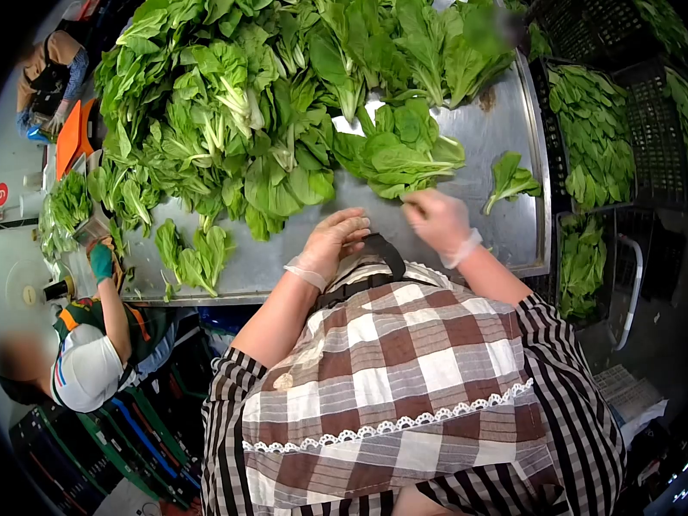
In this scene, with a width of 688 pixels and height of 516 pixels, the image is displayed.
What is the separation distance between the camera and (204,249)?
0.571 metres

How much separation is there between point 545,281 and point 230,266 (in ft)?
3.276

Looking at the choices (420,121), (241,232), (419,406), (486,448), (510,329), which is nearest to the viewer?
(486,448)

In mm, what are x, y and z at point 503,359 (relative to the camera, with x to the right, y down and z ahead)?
(129, 84, 175)

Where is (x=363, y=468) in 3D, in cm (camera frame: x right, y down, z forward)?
(1.0, 14.4, 13.8)

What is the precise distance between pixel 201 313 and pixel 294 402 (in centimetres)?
89.8

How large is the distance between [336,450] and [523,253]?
0.508m

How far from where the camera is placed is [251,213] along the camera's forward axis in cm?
51.5

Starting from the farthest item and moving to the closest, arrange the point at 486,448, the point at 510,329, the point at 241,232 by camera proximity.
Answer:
1. the point at 241,232
2. the point at 510,329
3. the point at 486,448

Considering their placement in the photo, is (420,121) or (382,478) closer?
(382,478)

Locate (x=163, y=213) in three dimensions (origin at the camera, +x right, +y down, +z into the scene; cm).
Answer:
(-50.2, -12.4, 59.7)

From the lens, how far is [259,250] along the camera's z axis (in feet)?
1.863

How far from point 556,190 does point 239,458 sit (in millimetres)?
870

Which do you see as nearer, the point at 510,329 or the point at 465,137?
the point at 510,329

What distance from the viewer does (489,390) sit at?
6.24 inches

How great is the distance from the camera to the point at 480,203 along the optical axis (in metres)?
0.461

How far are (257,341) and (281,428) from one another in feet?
0.578

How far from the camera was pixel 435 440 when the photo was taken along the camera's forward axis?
0.148 metres

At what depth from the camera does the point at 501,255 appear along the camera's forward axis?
47.0 cm

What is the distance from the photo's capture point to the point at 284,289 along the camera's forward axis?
370 mm

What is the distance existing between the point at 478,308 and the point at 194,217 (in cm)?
62.9

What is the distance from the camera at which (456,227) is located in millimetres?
364

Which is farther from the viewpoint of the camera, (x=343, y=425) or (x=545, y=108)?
(x=545, y=108)
